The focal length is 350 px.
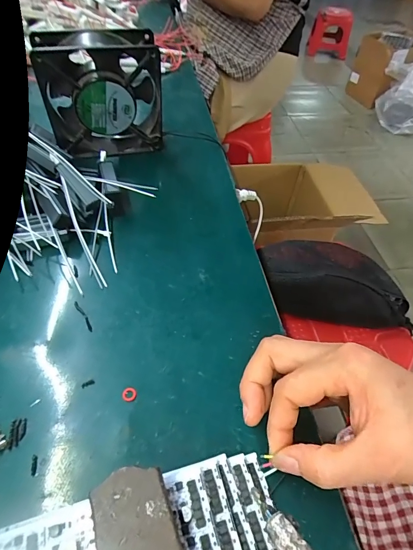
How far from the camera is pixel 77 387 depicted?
243 millimetres

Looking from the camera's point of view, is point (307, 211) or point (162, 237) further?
point (307, 211)

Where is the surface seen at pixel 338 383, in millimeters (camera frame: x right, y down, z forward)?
(73, 60, 191)

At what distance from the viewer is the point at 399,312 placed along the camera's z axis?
54.1cm

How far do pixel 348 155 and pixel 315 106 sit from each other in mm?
469

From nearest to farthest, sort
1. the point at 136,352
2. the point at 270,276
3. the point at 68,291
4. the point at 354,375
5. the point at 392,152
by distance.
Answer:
the point at 354,375 → the point at 136,352 → the point at 68,291 → the point at 270,276 → the point at 392,152

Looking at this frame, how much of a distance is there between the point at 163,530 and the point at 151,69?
1.213 ft

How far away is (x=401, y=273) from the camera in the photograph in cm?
134.3

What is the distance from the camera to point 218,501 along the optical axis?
0.185 m

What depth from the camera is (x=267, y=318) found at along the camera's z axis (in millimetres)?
288

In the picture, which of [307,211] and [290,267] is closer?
[290,267]

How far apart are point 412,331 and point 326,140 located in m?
1.634

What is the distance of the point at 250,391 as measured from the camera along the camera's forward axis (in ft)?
0.718

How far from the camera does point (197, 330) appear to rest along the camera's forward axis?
0.276 m

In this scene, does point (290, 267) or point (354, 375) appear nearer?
point (354, 375)

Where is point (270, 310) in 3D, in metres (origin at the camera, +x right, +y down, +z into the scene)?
(0.054, 0.030, 0.292)

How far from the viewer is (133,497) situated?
16.2 cm

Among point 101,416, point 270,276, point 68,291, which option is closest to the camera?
point 101,416

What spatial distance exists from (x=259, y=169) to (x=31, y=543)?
3.333 ft

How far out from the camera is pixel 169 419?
0.234 meters

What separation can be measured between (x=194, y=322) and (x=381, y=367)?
0.462 feet

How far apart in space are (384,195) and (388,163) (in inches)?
14.19

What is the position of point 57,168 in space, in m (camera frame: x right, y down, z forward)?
(-0.138, -0.099, 0.320)
